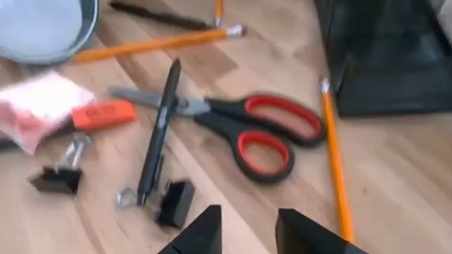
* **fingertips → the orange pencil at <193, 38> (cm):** 24.8
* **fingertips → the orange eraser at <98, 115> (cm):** 19.5
